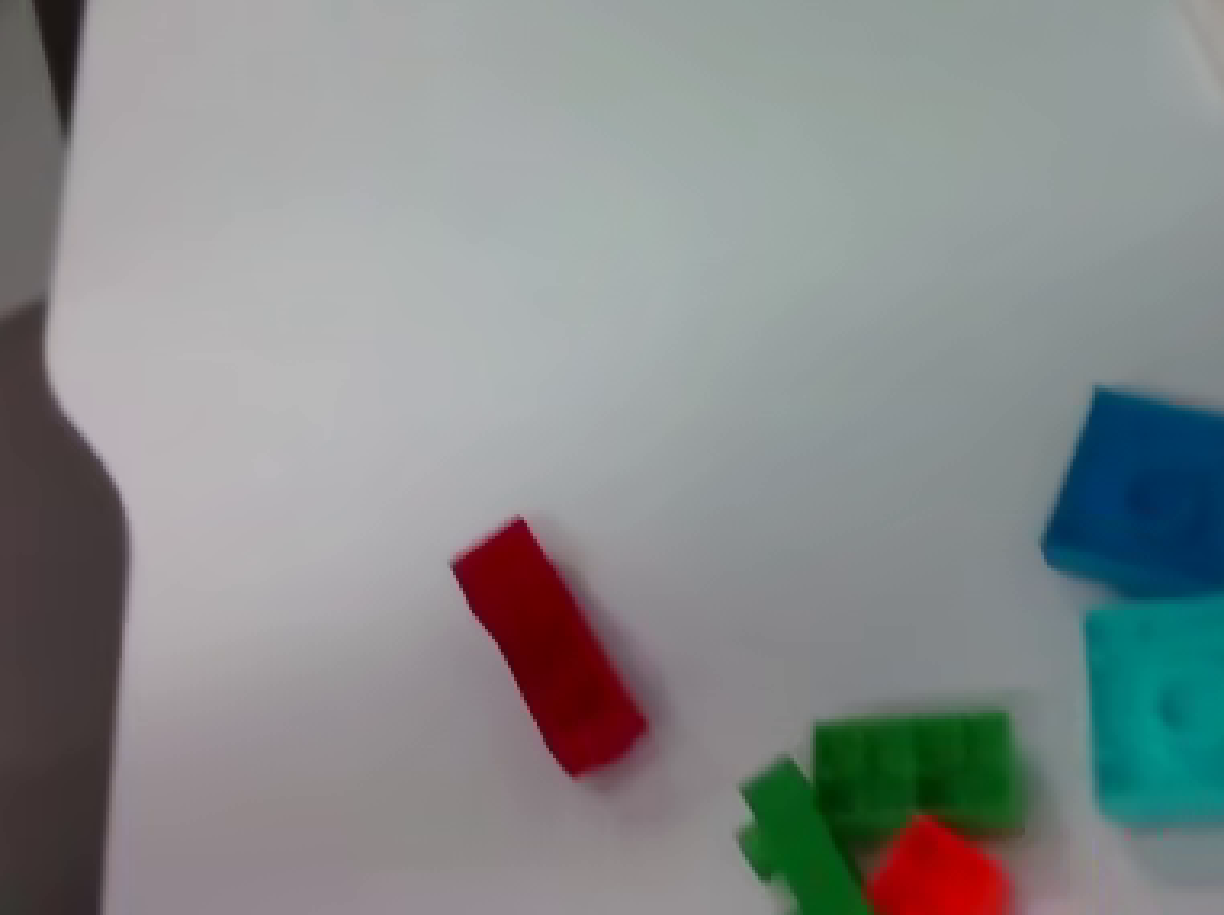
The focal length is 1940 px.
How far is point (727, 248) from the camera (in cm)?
39.1
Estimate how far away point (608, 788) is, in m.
0.326
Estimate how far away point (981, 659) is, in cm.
32.3
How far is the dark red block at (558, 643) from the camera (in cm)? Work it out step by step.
Physical size ≈ 1.5 cm
Edges: (511, 672), (588, 626)
Size in the image = √((588 − 511)² + (672 − 626)²) = 90 px
Depth = focal length × physical size ÷ size in the image = 1940 × 1.5 ÷ 90 = 32.3 cm
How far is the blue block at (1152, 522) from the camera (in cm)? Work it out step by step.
Physical size ≈ 3.3 cm
Edges: (1134, 593), (1183, 410)
Size in the image = √((1183 − 1134)² + (593 − 410)²) = 189 px
Depth = focal length × physical size ÷ size in the image = 1940 × 3.3 ÷ 189 = 33.9 cm
